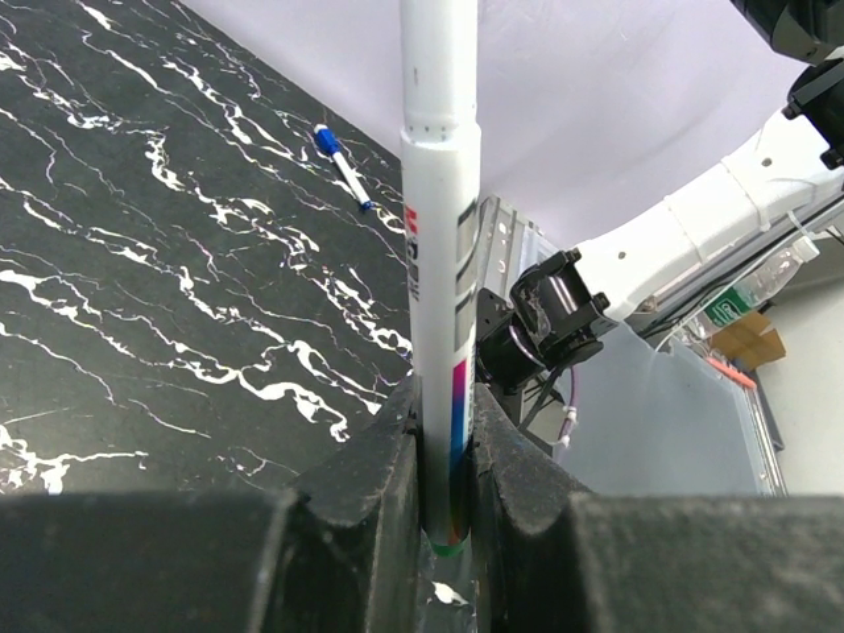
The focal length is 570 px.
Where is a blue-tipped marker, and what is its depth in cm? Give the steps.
Position in the image: (326, 139)
Edges: (316, 126), (372, 207)
Apparent size = sqrt((372 - 316)^2 + (207 - 126)^2) = 98 px
Actual size: about 10.9 cm
Depth = focal length * actual size / apparent size = 570 * 10.9 / 98 = 63.4 cm
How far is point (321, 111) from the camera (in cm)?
64.9
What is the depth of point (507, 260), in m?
0.71
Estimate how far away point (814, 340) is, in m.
2.59
